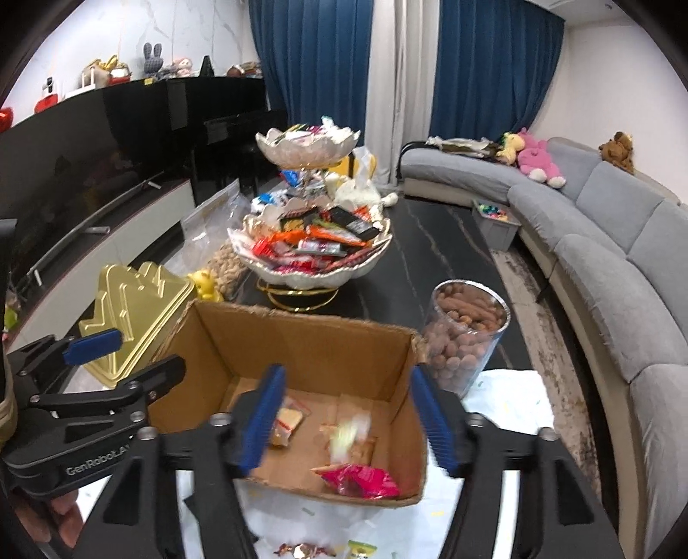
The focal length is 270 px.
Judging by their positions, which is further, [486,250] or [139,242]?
[139,242]

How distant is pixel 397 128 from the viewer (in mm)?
1992

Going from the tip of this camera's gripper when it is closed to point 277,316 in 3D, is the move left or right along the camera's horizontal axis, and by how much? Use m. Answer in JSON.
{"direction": "left", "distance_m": 0.067}

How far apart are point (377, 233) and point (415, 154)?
1503mm

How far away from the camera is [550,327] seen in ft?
3.185

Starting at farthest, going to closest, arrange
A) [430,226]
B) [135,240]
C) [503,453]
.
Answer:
1. [135,240]
2. [430,226]
3. [503,453]

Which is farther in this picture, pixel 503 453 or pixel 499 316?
pixel 499 316

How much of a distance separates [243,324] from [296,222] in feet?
1.002

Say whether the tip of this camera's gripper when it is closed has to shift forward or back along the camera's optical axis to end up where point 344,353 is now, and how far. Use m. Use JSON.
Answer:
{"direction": "forward", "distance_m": 0.133}

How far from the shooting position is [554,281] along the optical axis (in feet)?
3.130

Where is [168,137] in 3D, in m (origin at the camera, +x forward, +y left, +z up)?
(1.175, 1.142, 1.007)

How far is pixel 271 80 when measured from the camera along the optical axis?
185.8 centimetres

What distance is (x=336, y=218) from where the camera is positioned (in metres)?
0.493

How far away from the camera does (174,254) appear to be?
1369mm

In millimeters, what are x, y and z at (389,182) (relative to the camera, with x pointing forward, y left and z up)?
(2324, -390, 1074)

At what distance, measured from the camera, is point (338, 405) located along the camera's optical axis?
31.5 cm

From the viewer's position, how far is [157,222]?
44.85 inches

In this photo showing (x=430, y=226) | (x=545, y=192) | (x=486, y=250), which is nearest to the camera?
(x=486, y=250)

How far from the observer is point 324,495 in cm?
12.6

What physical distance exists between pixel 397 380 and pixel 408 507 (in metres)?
0.156

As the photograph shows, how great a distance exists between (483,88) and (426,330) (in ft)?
8.359

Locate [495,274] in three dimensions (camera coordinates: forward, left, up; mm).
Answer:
(574, -358, 53)

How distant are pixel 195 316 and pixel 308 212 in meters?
0.324

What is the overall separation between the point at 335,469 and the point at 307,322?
5.87 inches

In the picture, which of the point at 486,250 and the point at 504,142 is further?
the point at 504,142

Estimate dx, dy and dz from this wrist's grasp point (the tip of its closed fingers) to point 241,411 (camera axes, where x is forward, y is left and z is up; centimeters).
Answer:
(-4.3, 4.1, -0.7)

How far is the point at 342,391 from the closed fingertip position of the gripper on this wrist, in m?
0.206
